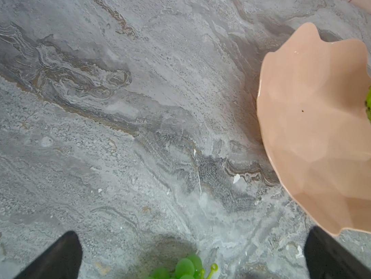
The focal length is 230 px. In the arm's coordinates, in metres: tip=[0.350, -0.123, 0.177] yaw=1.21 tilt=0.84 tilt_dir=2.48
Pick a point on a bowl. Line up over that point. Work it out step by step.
Bowl: pixel (317, 130)
Spot straight below the gripper: (140, 214)
Gap right in the image ≈ 0.253 m
Gap up in the image ≈ 0.102 m
Image right, in the arm's axes = (cos(yaw), sin(yaw)) = (cos(1.21), sin(1.21)) = (0.353, 0.936)
Image up, in the arm's axes = (-sin(yaw), cos(yaw)) = (-0.936, 0.353)
Move = gap right × image right + gap up × image up = 0.253 × (0.353, 0.936) + 0.102 × (-0.936, 0.353) = (-0.006, 0.273) m
Target = tip + move = (0.350, -0.123) + (-0.006, 0.273) = (0.344, 0.150) m
Distance to move = √((-0.006)² + 0.273²) = 0.273 m
Lined up before the move (within 0.02 m)? 0.273 ≥ 0.02, so no
